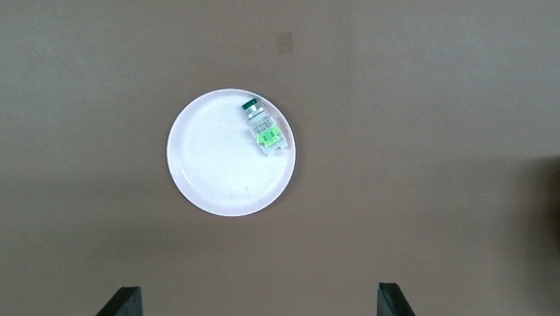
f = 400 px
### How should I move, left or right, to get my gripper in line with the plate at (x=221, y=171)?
Left.

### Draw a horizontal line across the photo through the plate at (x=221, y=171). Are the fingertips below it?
Yes.

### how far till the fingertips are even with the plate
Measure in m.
0.428 metres.

